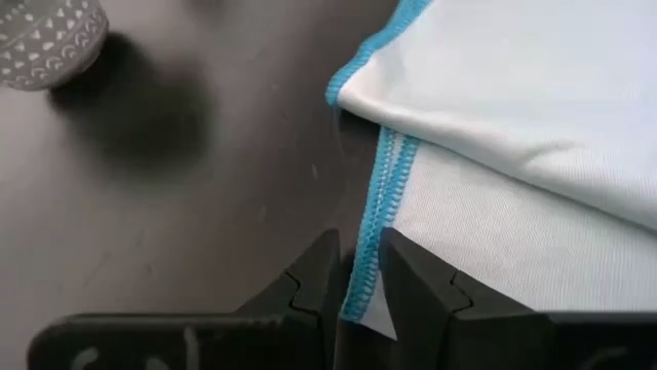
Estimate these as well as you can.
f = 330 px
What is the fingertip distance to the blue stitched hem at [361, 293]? Around 1.5 centimetres to the blue stitched hem at [361, 293].
